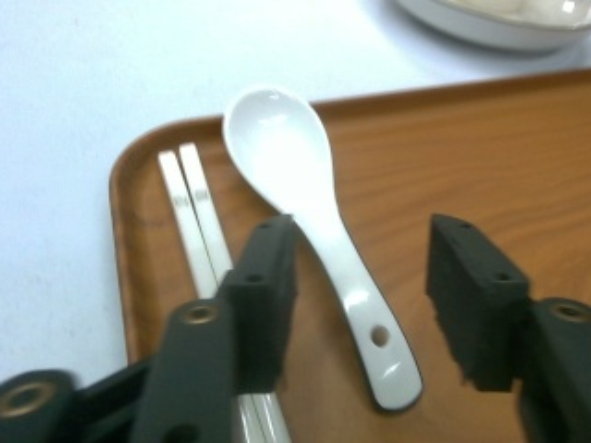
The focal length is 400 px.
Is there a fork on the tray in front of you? No, there isn't.
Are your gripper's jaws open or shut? Open.
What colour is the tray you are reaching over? The tray is brown.
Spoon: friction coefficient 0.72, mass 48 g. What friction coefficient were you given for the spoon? The spoon's friction coefficient is 0.72.
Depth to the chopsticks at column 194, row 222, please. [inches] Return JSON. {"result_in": 5.9}
